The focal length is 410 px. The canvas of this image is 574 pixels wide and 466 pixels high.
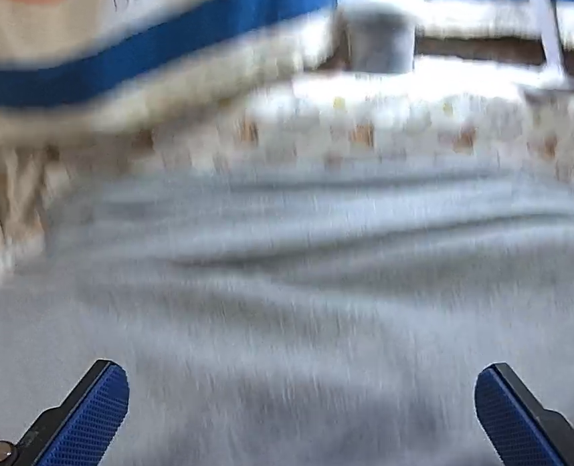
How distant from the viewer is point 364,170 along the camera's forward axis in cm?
48.3

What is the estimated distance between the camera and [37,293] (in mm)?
290

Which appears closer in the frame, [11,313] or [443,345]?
[443,345]

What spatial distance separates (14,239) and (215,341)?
1.335 feet

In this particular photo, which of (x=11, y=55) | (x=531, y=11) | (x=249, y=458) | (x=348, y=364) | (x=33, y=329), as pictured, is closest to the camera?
(x=249, y=458)

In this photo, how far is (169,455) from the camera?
0.176 metres

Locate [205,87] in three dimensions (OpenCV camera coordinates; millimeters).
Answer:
(-88, -157, 418)

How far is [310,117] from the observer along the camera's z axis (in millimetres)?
455

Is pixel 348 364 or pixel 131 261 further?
pixel 131 261

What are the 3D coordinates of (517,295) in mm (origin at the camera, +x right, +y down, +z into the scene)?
(168, 45, 266)

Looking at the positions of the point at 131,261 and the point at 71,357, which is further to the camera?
the point at 131,261

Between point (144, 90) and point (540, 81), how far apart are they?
1.588 ft

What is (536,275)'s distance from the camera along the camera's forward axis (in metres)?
0.267

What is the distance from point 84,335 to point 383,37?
16.83 inches

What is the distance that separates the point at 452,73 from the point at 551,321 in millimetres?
348

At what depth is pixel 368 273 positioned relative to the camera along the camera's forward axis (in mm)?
299

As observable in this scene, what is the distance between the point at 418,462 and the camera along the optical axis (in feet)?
0.518

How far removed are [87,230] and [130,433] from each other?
279mm

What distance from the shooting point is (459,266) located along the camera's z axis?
0.939 feet

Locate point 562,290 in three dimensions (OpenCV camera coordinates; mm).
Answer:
(205, 42, 256)

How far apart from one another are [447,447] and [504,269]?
0.157 meters

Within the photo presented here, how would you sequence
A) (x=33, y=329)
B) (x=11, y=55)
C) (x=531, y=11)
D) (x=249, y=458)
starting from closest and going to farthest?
(x=249, y=458) < (x=33, y=329) < (x=11, y=55) < (x=531, y=11)

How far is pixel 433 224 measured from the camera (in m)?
0.314
